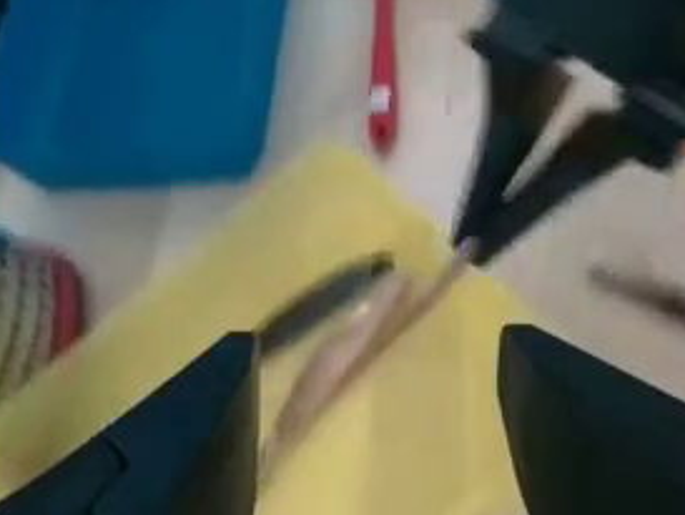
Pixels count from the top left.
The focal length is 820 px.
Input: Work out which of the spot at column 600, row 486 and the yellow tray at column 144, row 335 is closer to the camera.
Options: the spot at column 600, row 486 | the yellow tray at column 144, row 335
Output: the spot at column 600, row 486
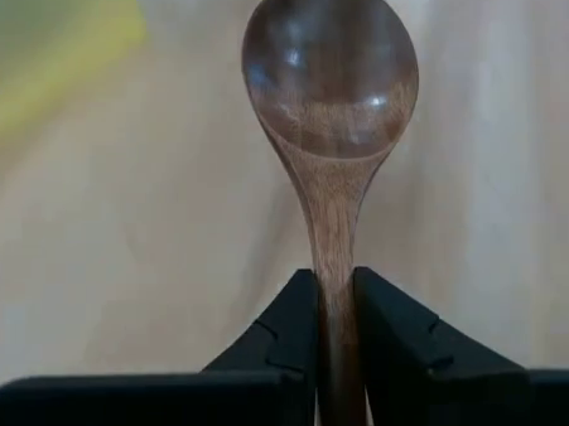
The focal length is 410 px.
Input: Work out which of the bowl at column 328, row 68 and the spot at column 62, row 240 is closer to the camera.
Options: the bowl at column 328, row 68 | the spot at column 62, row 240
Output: the bowl at column 328, row 68
